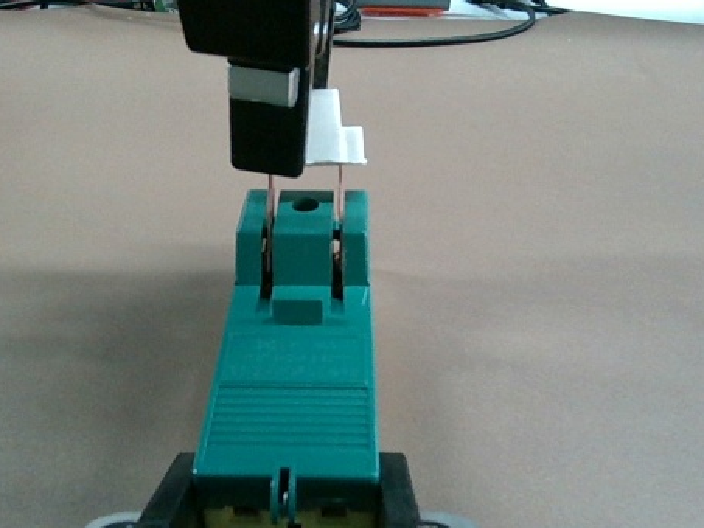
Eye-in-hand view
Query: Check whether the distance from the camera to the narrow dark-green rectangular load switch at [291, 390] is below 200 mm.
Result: yes
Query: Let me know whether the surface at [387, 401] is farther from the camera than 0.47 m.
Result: no
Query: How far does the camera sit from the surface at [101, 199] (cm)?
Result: 29.5 cm
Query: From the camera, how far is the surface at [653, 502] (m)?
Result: 0.163 m
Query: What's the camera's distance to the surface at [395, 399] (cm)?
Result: 19.1 cm
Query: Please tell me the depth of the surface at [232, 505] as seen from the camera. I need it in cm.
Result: 13.8 cm
